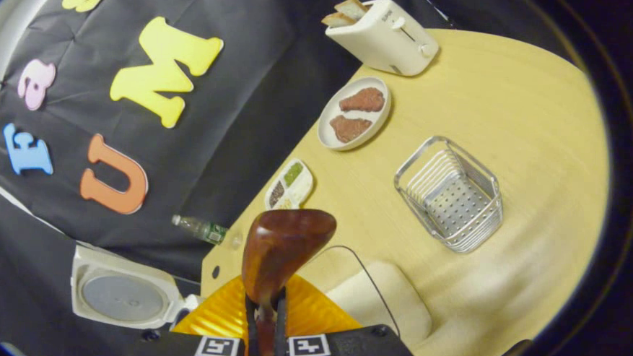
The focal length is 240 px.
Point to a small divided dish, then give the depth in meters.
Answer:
[289, 183], 0.565 meters

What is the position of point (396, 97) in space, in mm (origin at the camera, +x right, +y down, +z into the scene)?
(167, -176, 417)

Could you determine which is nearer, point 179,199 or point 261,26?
point 261,26

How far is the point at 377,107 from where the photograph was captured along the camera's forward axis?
1.426ft

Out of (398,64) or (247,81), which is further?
(247,81)

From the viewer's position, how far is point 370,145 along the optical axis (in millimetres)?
424

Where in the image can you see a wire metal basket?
(449, 195)

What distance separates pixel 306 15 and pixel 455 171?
64.6 centimetres

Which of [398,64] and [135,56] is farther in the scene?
[135,56]

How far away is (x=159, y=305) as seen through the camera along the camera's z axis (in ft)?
1.060

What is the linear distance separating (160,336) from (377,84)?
534mm

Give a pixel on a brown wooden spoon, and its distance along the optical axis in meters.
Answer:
[286, 245], 0.077 meters

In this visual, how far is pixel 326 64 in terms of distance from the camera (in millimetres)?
639

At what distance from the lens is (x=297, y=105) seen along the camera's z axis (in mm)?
678

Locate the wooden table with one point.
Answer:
[520,118]

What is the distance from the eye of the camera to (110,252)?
24.83 inches

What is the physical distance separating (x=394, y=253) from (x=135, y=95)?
825 mm

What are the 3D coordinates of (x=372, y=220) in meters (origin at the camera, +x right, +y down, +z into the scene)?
(0.087, 0.072, 0.340)

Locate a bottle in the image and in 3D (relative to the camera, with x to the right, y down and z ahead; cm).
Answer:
(199,228), at (-31.2, 15.9, 55.7)

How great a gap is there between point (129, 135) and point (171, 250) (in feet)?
1.818

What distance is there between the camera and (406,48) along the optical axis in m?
0.326

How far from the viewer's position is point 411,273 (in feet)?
0.805
